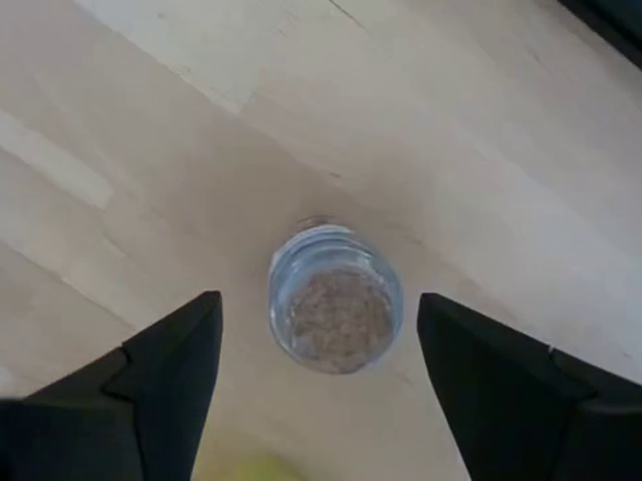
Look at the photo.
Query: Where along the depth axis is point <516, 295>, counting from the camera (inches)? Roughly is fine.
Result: 7in.
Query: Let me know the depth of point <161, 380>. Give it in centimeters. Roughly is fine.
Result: 6cm.
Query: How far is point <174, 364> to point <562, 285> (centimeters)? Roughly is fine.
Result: 17cm.
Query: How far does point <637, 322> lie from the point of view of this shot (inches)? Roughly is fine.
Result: 8in.
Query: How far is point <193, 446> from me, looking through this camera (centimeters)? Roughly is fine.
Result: 8cm.
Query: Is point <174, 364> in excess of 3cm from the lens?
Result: Yes.
